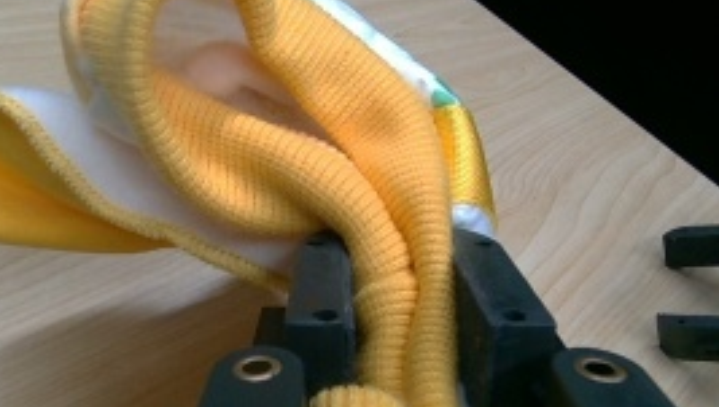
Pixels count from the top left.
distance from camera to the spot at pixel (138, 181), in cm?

10.5 centimetres

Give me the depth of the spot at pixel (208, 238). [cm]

11.2 centimetres

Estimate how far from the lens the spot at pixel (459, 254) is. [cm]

9.6 centimetres

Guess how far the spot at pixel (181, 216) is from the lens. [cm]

10.9 centimetres

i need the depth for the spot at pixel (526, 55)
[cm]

46.2 centimetres

